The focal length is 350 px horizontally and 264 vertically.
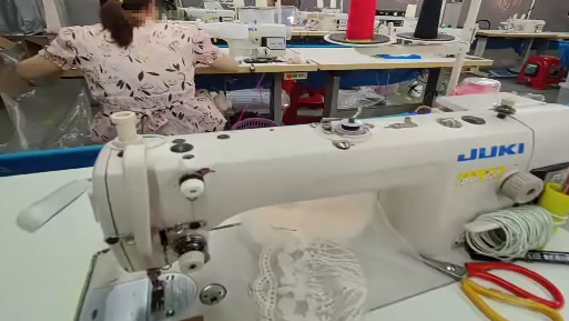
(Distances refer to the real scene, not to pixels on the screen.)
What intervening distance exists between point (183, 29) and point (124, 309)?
98.9cm

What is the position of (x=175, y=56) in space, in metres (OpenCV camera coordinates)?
(-0.337, -0.423, 1.047)

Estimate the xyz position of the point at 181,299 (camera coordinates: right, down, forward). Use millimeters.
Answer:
(-96, 173, 406)

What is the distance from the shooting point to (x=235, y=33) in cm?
145.5

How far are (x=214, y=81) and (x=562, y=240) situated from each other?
1540 mm

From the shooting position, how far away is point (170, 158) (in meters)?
0.273

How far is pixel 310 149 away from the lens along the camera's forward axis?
28.3 cm

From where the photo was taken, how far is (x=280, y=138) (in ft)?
1.003

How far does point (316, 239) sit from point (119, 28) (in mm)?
965

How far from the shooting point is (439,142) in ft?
1.056

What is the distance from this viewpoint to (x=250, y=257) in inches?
17.42

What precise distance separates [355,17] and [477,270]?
0.490 metres

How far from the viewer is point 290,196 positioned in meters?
0.303

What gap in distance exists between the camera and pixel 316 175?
0.947ft

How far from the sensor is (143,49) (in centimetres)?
99.9

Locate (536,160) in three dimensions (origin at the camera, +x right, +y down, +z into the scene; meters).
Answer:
(0.325, 0.002, 0.423)
